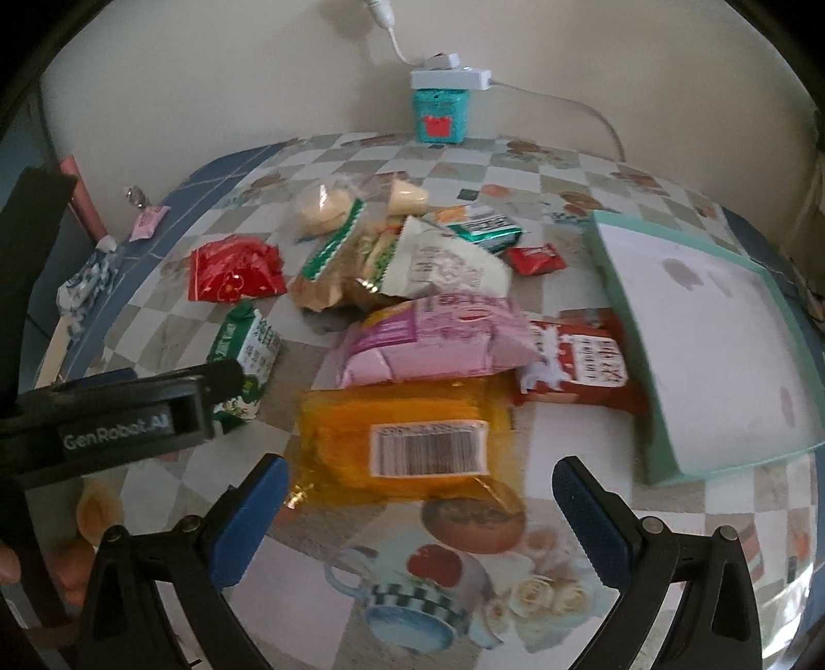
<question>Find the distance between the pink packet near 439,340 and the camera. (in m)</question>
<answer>0.146 m.</answer>
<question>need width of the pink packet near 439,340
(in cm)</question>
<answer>4.3 cm.</answer>
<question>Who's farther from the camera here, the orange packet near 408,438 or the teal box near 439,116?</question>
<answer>The teal box.</answer>
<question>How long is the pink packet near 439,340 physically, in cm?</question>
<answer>9.2 cm.</answer>
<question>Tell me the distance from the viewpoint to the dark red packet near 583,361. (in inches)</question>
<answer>6.3 in.</answer>
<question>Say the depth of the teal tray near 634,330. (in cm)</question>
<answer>16.4 cm.</answer>
